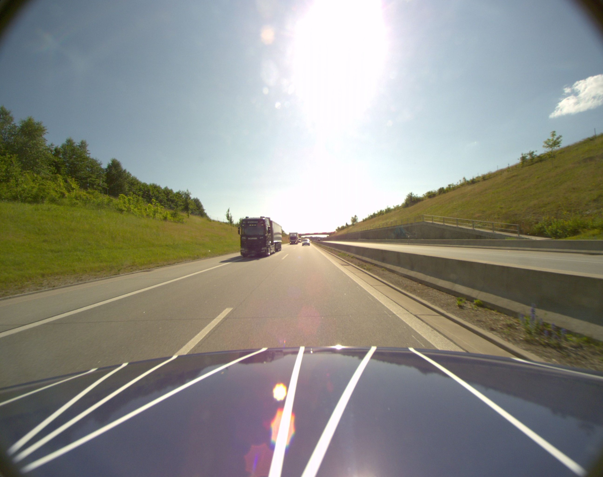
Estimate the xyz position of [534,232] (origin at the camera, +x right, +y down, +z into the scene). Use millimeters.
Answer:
(21146, -736, 19364)

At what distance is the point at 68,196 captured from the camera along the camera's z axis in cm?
2159

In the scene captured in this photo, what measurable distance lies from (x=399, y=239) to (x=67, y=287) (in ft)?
130

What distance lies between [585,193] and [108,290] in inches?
1379

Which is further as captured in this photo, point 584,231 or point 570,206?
point 570,206

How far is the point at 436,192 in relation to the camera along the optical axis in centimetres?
6366

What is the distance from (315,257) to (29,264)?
16.0 metres

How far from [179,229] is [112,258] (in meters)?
16.9

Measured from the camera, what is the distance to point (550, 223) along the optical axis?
18.7 m

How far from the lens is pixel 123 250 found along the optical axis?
15.3 m

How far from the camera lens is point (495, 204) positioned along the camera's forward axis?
2886cm

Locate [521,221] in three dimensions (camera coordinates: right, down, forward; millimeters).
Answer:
(22173, -1956, 21424)

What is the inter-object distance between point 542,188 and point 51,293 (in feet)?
142

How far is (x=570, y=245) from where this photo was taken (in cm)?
1329

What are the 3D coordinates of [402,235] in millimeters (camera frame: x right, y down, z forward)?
(19210, -1046, 40816)

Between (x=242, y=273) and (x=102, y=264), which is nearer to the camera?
(x=242, y=273)

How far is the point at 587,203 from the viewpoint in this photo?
17677 mm

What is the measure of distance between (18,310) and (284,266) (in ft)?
32.3

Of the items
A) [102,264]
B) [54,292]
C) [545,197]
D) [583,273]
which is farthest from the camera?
[545,197]

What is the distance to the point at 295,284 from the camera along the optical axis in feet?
24.9

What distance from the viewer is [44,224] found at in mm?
13876

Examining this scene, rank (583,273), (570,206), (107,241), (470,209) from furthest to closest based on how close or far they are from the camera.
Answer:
(470,209), (570,206), (107,241), (583,273)

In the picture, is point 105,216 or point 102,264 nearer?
point 102,264
